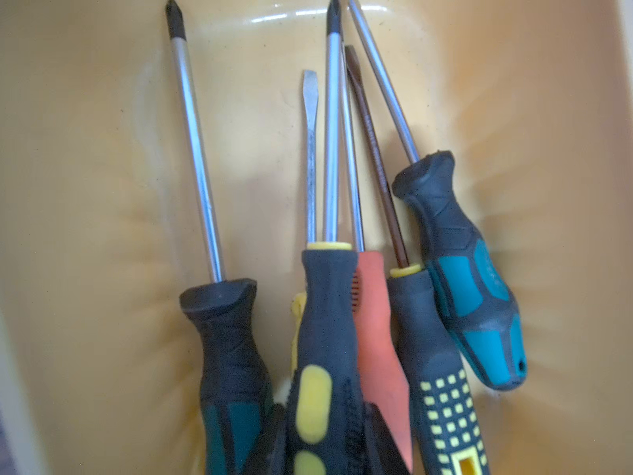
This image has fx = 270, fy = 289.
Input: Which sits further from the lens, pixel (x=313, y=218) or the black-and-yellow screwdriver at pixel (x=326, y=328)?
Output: pixel (x=313, y=218)
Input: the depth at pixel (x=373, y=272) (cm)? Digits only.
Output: 10.9
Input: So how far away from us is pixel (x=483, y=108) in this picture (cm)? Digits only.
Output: 11.3
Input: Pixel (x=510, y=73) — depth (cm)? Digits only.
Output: 10.0
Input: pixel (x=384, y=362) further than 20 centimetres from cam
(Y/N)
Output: N
